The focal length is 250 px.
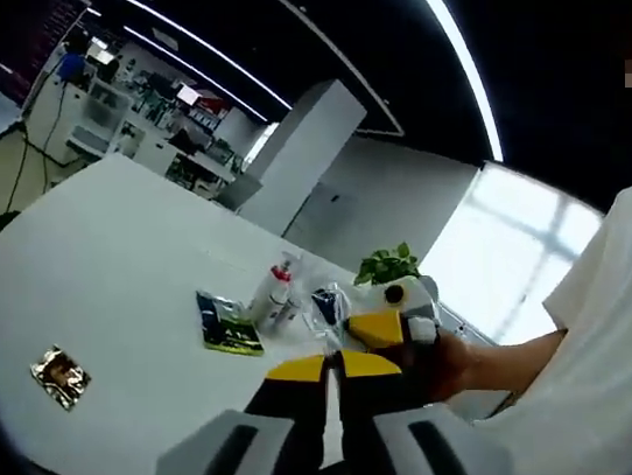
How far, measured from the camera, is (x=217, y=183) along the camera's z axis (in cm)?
296.6

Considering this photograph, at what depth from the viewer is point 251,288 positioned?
2.077ft

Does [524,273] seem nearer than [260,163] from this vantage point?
Yes

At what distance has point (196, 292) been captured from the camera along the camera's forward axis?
0.45m

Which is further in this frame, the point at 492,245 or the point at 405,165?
the point at 405,165

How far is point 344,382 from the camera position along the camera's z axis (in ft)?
0.26

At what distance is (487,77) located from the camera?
1.44 metres

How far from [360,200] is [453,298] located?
6.222 feet

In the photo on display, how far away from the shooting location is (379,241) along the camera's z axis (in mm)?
3023

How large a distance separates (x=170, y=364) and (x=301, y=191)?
312.3 cm

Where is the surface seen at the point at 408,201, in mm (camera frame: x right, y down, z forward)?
(1180, -466, 2969)

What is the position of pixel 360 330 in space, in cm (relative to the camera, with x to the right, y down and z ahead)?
(2.8, 5.9, 14.7)

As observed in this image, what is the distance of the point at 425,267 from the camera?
2.50 meters

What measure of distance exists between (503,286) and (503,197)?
1.01m

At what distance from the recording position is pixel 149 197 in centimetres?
68.3

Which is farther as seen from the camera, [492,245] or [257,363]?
[492,245]

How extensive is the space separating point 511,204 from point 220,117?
5.84m
